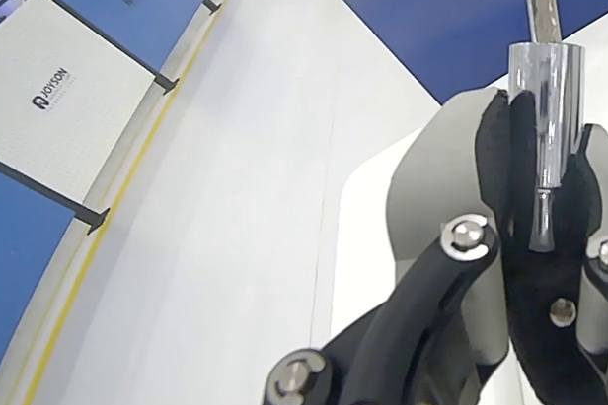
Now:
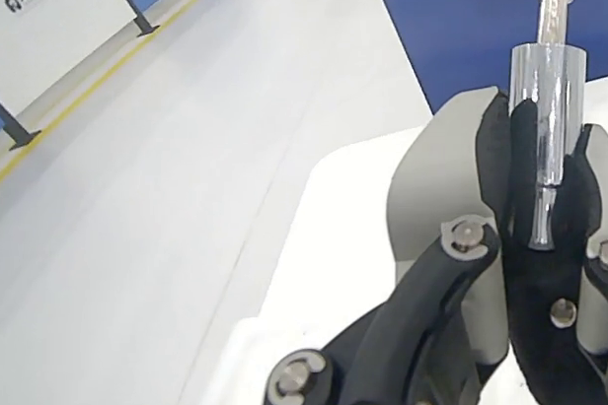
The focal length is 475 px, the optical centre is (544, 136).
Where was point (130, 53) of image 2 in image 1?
[162, 112]
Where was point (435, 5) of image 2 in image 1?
out of view
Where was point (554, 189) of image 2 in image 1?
moved
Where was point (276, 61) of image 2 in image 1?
[293, 81]
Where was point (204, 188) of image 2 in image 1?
[268, 219]
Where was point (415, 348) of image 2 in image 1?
on the gripper
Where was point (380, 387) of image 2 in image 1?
on the gripper
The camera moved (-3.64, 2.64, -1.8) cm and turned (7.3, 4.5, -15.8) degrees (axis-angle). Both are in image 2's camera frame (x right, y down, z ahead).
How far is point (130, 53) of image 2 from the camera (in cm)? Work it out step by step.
In image 1: (162, 112)
Lens distortion: too large to triangulate
Estimated depth: about 329.3 cm
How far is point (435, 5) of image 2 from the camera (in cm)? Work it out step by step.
In image 1: out of view, so can't triangulate
Estimated depth: about 66.9 cm
